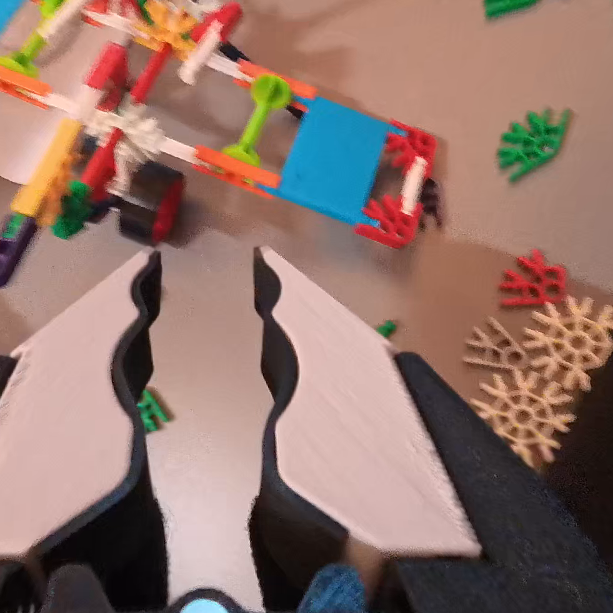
Out of pixel (309, 81) and pixel (14, 436), the one further from the camera is pixel (309, 81).
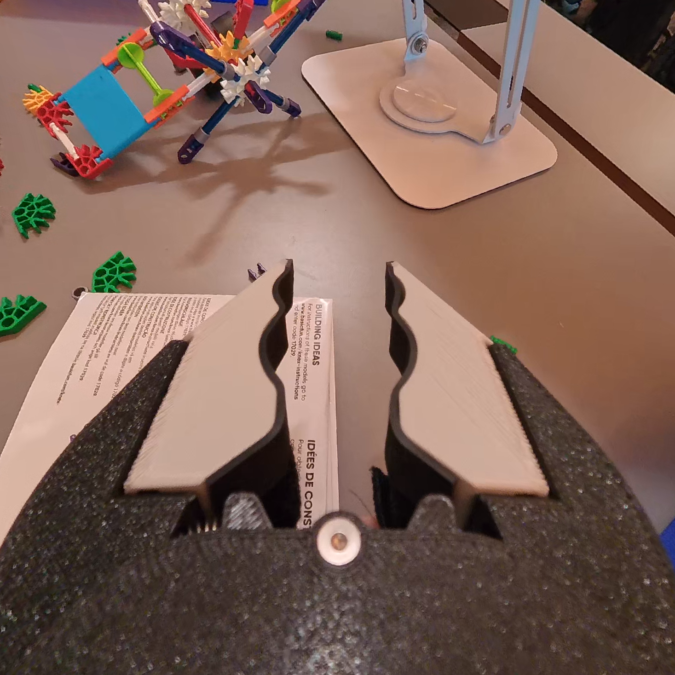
Out of pixel (497, 601) and pixel (411, 150), the one further from the camera is pixel (411, 150).
